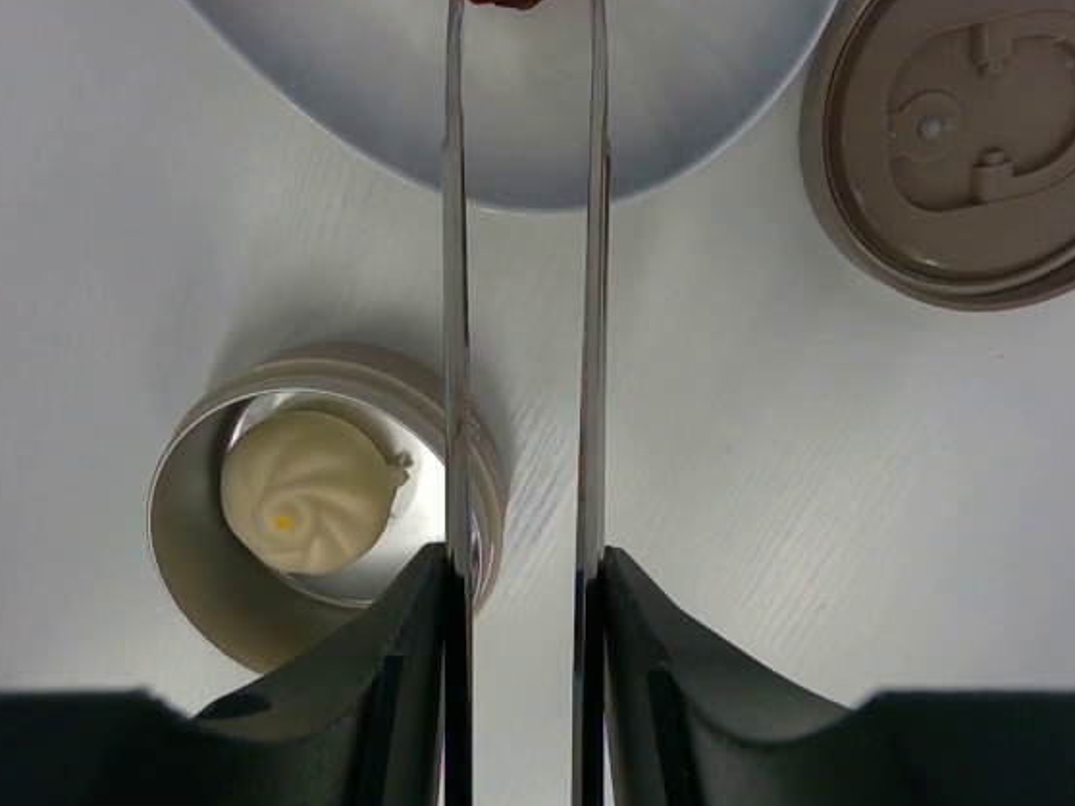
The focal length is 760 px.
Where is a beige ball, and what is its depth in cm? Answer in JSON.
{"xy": [309, 484], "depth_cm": 24.8}
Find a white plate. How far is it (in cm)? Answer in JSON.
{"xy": [704, 60], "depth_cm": 21.7}
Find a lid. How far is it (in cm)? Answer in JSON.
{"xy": [973, 122], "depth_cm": 23.2}
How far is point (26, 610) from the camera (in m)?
0.319
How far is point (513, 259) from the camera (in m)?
0.256
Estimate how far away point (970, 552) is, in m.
0.288
